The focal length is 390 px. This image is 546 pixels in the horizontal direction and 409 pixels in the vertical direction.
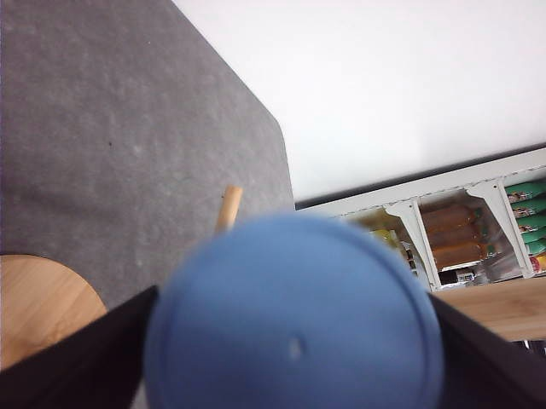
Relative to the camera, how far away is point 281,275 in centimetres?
9.9

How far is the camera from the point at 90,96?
1.259 ft

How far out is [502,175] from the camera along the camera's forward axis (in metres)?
1.482

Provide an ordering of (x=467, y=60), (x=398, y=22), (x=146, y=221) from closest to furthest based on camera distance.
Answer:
(x=146, y=221) < (x=398, y=22) < (x=467, y=60)

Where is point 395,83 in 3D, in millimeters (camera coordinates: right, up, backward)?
(265, 286, -925)

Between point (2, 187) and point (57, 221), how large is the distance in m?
0.049

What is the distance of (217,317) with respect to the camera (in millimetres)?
96

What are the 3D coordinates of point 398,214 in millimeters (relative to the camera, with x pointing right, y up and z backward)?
(463, -42, -1565)

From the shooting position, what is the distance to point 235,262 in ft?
0.325

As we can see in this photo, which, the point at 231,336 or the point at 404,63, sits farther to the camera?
the point at 404,63

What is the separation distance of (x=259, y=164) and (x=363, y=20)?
0.327 metres

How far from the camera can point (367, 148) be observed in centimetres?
123.4

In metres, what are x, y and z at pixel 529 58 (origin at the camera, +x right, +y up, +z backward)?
(0.574, 0.342, -0.910)

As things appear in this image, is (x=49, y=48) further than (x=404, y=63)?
No

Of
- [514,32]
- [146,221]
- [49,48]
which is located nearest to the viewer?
[49,48]

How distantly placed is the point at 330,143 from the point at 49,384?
1.134 m

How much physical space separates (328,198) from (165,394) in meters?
1.561

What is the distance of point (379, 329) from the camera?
9.7cm

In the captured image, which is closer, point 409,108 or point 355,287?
point 355,287

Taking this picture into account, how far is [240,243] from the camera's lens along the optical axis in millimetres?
100

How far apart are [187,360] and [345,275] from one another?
0.143 feet

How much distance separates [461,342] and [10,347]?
269 mm

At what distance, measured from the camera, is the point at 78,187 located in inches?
13.53
